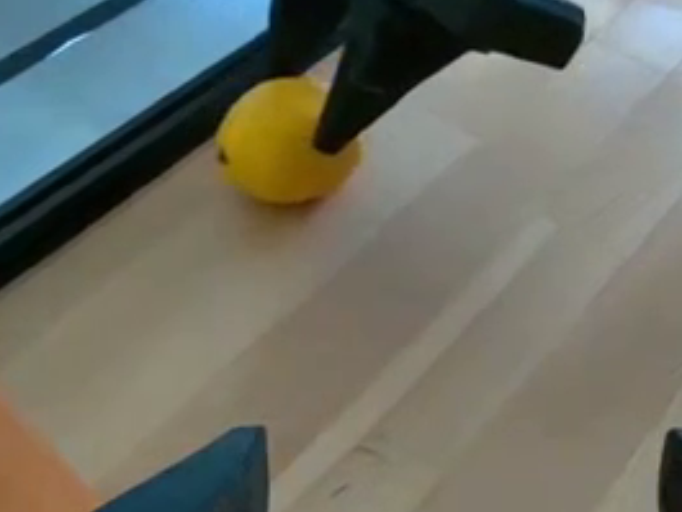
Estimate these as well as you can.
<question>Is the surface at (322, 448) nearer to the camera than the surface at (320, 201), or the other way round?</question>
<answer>the surface at (322, 448)</answer>
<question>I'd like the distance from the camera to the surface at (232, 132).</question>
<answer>362 millimetres</answer>
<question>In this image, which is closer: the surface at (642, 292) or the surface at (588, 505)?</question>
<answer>the surface at (588, 505)</answer>
